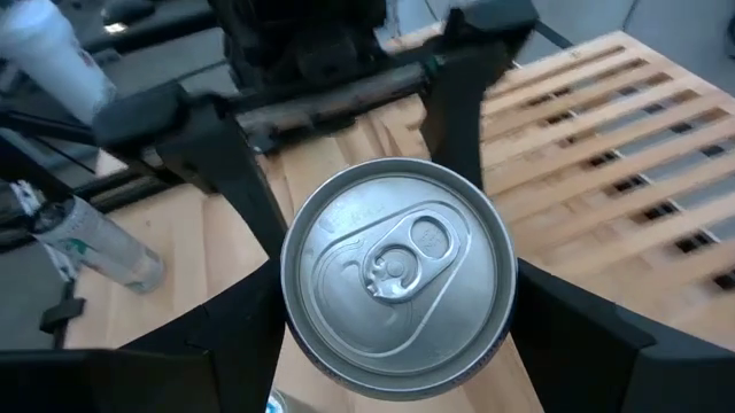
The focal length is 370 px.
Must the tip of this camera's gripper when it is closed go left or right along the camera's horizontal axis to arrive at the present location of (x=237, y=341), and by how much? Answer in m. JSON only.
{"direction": "left", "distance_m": 0.034}

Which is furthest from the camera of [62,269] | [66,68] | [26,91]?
[26,91]

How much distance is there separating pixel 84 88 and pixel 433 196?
294.0 centimetres

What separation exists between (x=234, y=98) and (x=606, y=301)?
14.4cm

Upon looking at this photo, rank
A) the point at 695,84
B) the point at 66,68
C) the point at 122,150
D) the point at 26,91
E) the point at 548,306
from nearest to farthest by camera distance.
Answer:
the point at 548,306
the point at 122,150
the point at 695,84
the point at 66,68
the point at 26,91

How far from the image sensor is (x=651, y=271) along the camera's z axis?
0.22 m

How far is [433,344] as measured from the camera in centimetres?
8.6

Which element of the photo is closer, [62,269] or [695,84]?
[695,84]

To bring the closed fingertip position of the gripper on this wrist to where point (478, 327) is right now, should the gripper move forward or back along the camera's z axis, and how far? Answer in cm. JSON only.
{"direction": "back", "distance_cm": 2.2}

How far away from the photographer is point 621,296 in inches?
8.63

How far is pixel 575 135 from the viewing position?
29.8 cm

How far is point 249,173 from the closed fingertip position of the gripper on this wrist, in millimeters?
73

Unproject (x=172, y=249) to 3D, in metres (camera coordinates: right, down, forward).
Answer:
(-0.276, 0.057, 0.531)

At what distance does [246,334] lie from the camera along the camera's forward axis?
7.2cm

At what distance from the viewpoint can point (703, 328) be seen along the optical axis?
200 millimetres

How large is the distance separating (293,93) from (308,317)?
0.10 metres

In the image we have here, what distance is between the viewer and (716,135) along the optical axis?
0.27 metres

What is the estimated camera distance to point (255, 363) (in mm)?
77

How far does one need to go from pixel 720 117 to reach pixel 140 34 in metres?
1.06

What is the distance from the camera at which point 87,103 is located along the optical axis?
2.36 meters

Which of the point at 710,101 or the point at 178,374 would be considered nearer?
the point at 178,374

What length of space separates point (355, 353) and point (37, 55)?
284.0 centimetres

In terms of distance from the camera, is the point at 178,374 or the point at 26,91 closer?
the point at 178,374

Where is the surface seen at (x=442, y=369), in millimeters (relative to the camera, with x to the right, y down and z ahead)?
(18, 37, 84)

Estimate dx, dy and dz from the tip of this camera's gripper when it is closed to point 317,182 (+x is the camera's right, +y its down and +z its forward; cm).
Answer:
(-7.9, -5.8, 44.3)

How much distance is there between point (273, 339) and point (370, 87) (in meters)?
0.11

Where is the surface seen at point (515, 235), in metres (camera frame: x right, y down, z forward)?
(0.106, 0.018, 0.257)
